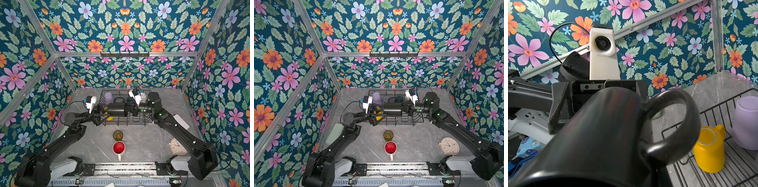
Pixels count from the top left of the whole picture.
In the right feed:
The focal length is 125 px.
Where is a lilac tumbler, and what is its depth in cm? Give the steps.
Position in the image: (749, 122)
Edges: (749, 95), (749, 149)
Size in the image = 149 - 95 = 54 px
Physical size ≈ 14.7 cm
Depth = focal length × physical size / size in the image = 125 × 14.7 / 54 = 34.0 cm
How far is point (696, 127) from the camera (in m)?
0.069
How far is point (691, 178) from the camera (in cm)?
37.6
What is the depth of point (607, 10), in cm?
55.6
